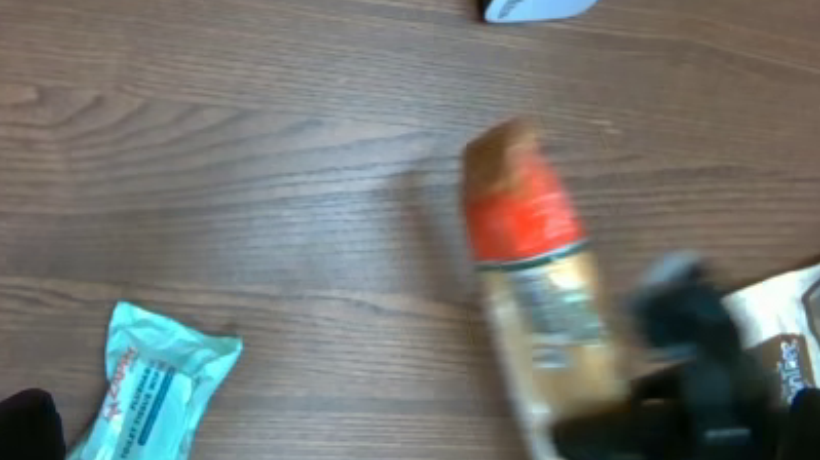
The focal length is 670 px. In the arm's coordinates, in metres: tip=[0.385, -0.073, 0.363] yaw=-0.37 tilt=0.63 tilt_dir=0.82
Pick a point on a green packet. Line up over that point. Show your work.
Green packet: at (169, 364)
Spot straight below the gripper: (257, 309)
Offset right in the picture ≈ -0.053 m
Offset up in the picture ≈ -0.034 m
Picture right, in the arm's axes = (cos(yaw), sin(yaw)) = (cos(-0.37), sin(-0.37)) = (0.932, -0.362)
Picture up, in the arm's axes = (-sin(yaw), cos(yaw)) = (0.362, 0.932)
Move = offset right · picture right + offset up · picture up = -0.053 · (0.932, -0.362) + (-0.034) · (0.362, 0.932) = (-0.062, -0.013) m
Target = tip + move = (0.385, -0.073) + (-0.062, -0.013) = (0.323, -0.086) m
Length of the move = √((-0.062)² + (-0.013)²) = 0.063 m
Already lined up (within 0.02 m)? 0.063 ≥ 0.02, so no
